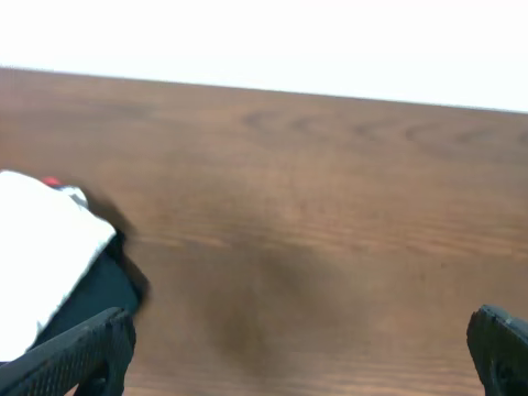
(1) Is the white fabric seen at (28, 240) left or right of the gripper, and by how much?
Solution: left 25.4 cm
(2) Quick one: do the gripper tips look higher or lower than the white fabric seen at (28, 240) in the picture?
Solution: lower
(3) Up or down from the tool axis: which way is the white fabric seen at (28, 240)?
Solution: down
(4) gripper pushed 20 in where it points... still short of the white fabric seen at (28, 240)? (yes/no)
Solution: no
